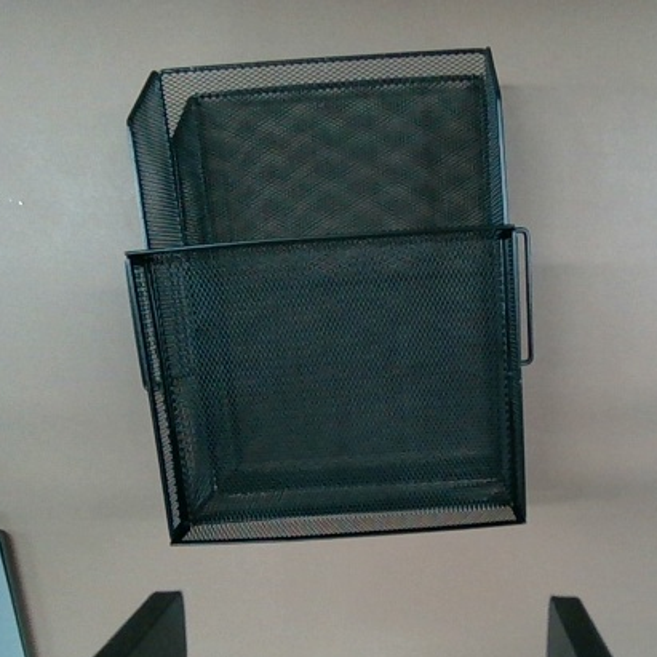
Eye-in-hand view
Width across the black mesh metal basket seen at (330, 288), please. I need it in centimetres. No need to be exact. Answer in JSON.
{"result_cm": 26}
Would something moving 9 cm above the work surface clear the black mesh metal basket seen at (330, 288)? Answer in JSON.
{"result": false}
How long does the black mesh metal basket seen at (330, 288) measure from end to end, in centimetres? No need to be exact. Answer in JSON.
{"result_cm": 37}
